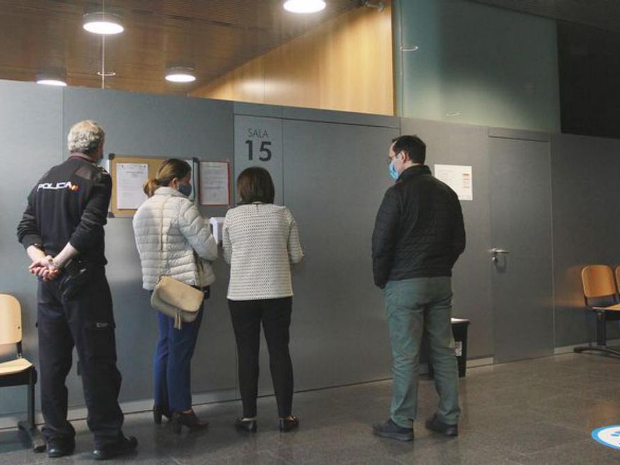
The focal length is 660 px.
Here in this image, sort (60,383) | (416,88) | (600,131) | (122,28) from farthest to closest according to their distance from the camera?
(600,131) → (416,88) → (122,28) → (60,383)

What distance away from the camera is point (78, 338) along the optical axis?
3167 millimetres

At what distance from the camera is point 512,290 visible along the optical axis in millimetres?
5912

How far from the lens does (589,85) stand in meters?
8.28

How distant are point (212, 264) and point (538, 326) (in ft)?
10.6

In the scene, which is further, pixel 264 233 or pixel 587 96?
pixel 587 96

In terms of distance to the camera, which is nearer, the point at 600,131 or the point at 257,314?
the point at 257,314

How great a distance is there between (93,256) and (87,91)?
1406 millimetres

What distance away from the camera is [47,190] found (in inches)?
126

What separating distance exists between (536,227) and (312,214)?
7.95 feet

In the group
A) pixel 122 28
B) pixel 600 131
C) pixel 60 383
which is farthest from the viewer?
pixel 600 131

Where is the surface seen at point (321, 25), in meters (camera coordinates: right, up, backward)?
(0.10, 1.74, -5.57)

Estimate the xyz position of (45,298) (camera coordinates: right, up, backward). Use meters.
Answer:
(-1.30, -0.33, -3.23)

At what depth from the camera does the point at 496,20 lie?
633 centimetres

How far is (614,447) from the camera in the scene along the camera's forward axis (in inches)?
132

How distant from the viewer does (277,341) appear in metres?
3.62

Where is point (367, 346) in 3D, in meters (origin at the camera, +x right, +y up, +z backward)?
(0.44, -0.88, -5.07)

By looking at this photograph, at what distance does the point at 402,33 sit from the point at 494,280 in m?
2.28

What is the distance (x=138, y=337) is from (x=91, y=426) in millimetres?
1024

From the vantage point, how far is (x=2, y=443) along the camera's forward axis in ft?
11.6

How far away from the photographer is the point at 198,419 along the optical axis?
385cm

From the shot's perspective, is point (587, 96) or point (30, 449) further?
point (587, 96)

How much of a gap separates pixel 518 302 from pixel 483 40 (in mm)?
2460
